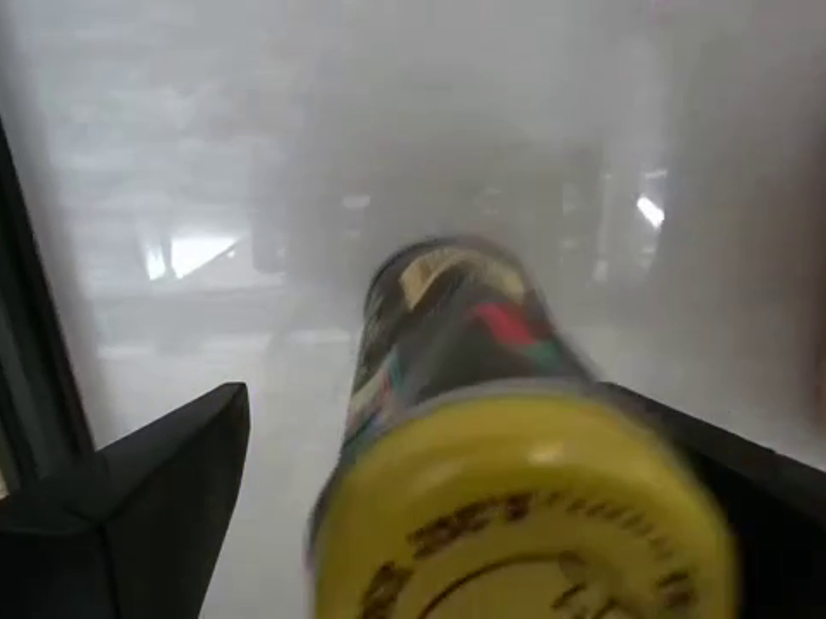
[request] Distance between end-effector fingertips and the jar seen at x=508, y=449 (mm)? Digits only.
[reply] 58
